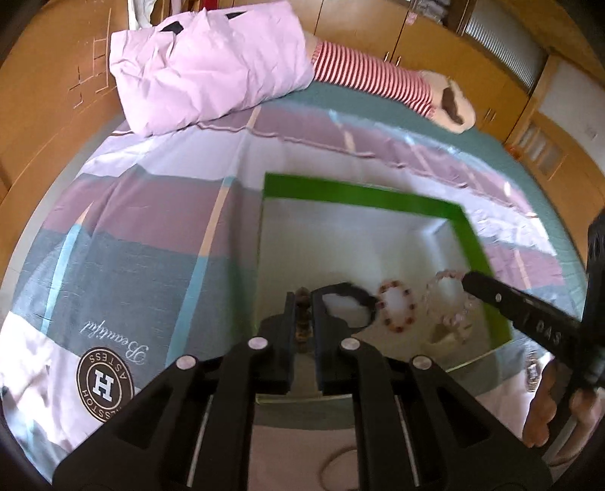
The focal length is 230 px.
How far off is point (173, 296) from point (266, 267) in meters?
0.101

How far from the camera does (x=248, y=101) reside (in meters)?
0.427

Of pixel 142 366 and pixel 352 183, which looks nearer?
pixel 142 366

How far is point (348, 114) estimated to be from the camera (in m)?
0.537

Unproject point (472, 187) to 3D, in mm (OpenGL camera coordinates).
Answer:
(436, 136, -470)

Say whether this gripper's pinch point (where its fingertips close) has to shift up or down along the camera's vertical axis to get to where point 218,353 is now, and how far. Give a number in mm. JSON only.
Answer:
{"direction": "down", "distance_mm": 66}

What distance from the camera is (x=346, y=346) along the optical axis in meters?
0.077

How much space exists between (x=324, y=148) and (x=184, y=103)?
281 millimetres

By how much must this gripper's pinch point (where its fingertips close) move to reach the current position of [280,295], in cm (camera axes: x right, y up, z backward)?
(-2.2, -2.0, -9.4)

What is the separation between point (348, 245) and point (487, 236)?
32.9 centimetres

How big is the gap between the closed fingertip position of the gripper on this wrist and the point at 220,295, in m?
0.115

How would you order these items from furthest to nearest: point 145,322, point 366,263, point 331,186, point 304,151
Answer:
point 304,151 > point 366,263 > point 331,186 > point 145,322

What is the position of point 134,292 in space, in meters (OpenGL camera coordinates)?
(-0.173, -0.054, -0.191)

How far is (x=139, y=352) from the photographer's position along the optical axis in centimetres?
15.9

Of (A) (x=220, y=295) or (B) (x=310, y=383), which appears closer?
(B) (x=310, y=383)

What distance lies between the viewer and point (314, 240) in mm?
272

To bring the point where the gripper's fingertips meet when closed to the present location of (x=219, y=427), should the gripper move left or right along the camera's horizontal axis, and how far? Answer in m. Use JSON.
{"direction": "left", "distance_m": 0.020}

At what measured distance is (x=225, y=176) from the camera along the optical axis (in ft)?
1.002

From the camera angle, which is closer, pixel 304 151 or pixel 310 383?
pixel 310 383

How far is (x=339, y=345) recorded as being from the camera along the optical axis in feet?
0.257

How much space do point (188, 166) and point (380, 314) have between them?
1.076 feet

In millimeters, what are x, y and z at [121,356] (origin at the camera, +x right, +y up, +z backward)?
(-172, -111, -150)

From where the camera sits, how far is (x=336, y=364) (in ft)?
0.239

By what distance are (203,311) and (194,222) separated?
0.361 feet

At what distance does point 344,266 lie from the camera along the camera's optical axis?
25.9cm

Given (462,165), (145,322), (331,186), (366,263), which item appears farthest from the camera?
(462,165)

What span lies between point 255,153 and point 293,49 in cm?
37.7
